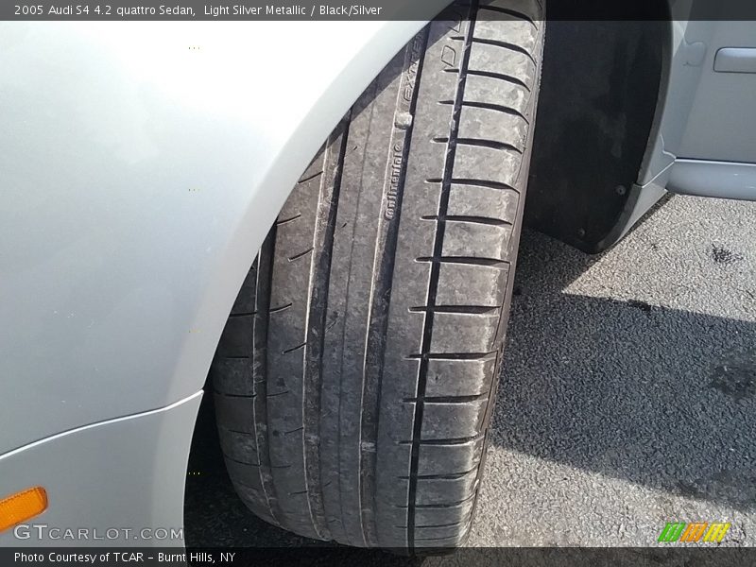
Q1. What depth does the camera see the black wheel well liner at? Give it in mm.
A1. 1148 millimeters.

